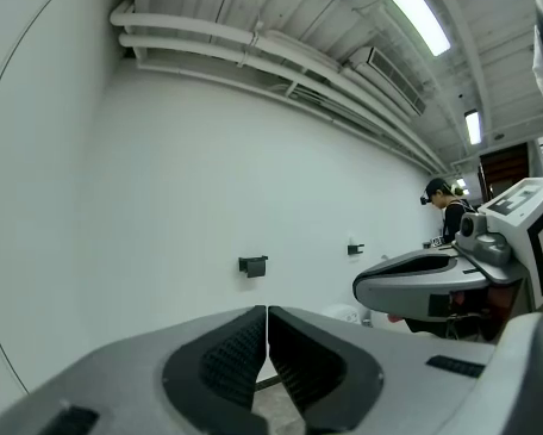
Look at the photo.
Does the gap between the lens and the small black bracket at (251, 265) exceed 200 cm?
No
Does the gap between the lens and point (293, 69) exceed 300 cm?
No
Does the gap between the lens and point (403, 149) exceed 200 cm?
Yes
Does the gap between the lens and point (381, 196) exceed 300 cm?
No
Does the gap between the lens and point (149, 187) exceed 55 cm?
Yes
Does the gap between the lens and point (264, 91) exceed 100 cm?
Yes
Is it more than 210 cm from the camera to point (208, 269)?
No
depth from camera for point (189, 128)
Roughly 113.3 cm
